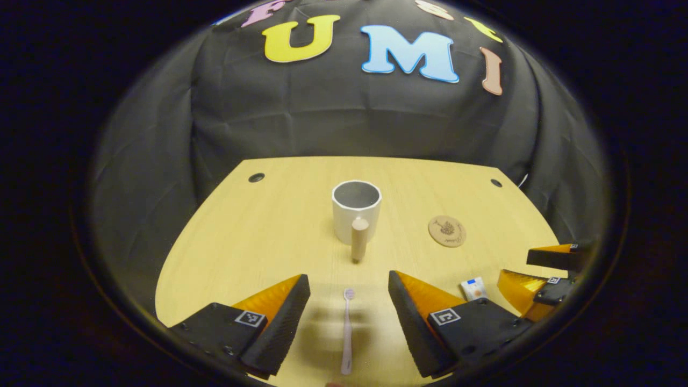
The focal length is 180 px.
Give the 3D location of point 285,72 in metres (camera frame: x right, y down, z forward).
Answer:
(-0.222, -0.532, 0.448)

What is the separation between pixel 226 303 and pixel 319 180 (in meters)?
0.434

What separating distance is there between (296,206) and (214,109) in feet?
2.250

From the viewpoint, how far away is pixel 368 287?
23.8 centimetres

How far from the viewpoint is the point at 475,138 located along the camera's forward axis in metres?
0.561

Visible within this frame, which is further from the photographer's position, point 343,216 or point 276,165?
point 276,165

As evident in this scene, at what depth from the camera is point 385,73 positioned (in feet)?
1.467

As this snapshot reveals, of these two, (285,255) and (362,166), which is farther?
(362,166)

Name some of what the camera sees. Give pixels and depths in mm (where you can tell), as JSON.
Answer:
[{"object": "round wooden coaster", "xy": [446, 231], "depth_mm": 326}, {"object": "pale pink toothbrush", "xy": [346, 333]}, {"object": "wooden handle", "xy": [358, 238], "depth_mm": 227}, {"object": "wooden desktop", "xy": [257, 236], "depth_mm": 322}, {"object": "white cup", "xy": [356, 209]}]

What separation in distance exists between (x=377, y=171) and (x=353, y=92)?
34.5 centimetres

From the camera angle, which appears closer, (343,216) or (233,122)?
(343,216)

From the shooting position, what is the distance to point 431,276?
0.245 metres

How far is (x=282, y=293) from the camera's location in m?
0.104

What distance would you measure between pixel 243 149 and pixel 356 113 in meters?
0.534

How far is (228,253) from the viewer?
0.908ft

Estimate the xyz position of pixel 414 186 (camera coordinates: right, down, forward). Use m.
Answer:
(0.206, -0.040, 0.478)

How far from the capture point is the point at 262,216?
1.221 feet

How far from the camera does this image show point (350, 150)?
680mm
